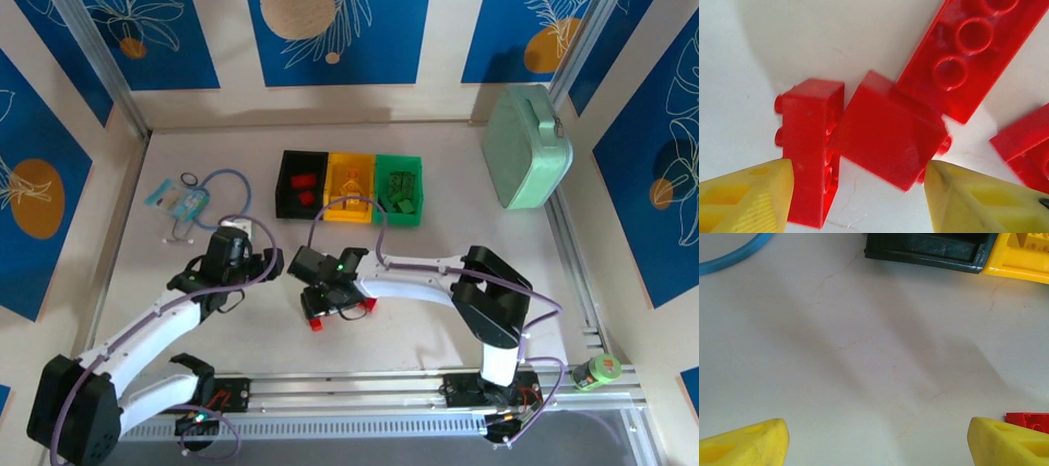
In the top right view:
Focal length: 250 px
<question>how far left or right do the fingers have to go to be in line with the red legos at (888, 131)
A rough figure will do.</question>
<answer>Should be 1 centimeter to the right.</answer>
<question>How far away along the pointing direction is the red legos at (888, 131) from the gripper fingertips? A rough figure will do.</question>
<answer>The red legos at (888, 131): 1 centimeter.</answer>
